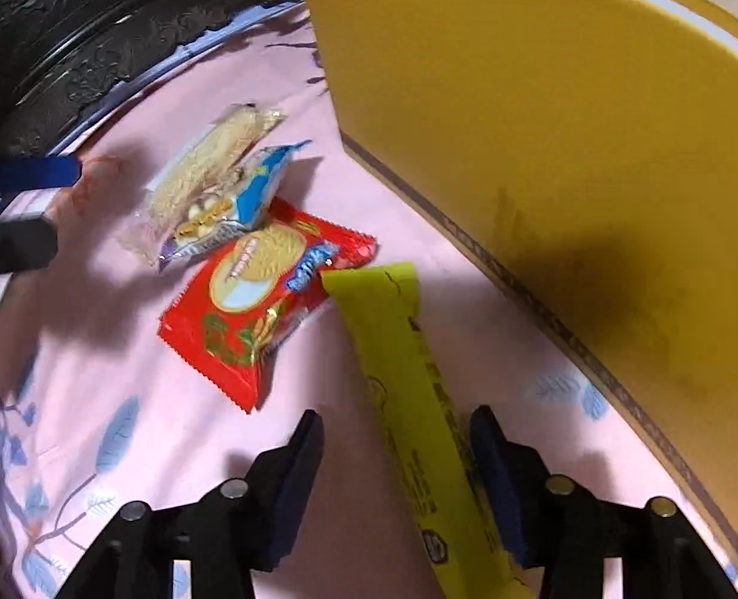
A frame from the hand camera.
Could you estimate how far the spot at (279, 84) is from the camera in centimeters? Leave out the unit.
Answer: 25.8
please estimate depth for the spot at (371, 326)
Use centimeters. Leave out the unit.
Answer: 12.4
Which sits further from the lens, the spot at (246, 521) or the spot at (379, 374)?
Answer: spot at (379, 374)
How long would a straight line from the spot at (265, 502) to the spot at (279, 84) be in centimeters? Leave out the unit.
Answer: 29.4
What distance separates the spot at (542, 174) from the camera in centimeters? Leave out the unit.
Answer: 7.4
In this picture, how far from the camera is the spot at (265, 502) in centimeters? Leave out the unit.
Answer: 7.1
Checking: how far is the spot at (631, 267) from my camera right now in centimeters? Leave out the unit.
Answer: 6.4
